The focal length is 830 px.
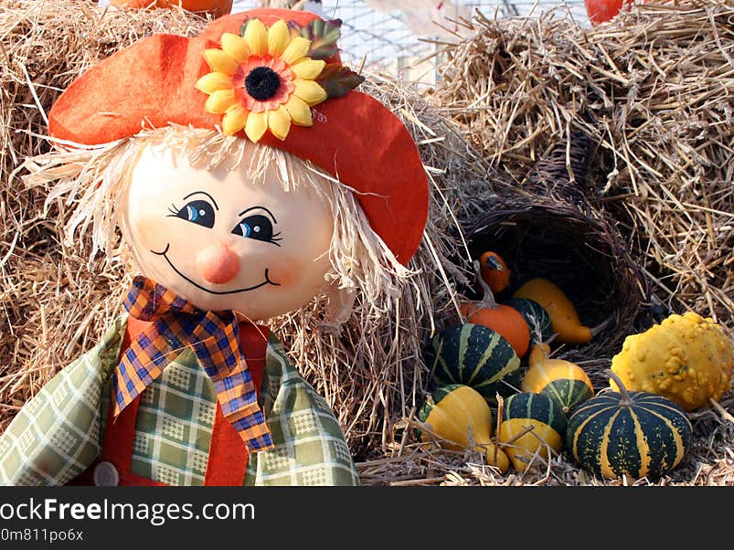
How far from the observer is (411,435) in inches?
82.1

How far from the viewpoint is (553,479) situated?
1.88m

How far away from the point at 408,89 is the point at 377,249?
1.12 m

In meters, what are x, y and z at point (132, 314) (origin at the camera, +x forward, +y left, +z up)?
(1.64, 0.46, -0.08)

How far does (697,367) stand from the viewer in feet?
6.95

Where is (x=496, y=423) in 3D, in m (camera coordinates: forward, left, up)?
(2.03, -0.32, -0.36)

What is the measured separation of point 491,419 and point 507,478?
0.24 m

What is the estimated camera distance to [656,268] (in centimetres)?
281

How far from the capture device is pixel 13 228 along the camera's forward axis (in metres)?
2.16

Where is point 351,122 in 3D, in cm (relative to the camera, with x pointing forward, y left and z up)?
(155, 3, 28)

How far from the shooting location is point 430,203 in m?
2.36

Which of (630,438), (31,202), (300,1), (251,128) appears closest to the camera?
(251,128)

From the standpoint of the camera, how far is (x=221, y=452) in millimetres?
1619

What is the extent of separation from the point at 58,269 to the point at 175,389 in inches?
28.5

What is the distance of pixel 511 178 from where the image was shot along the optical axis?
286 centimetres

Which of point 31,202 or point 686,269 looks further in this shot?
point 686,269

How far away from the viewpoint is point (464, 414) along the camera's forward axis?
203cm

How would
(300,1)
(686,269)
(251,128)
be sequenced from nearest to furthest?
(251,128) → (686,269) → (300,1)

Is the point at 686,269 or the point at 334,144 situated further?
the point at 686,269

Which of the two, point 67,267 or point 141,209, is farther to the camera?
point 67,267

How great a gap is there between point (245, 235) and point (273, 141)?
18 centimetres

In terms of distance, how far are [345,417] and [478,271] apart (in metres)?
0.64

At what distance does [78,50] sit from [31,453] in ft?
3.73
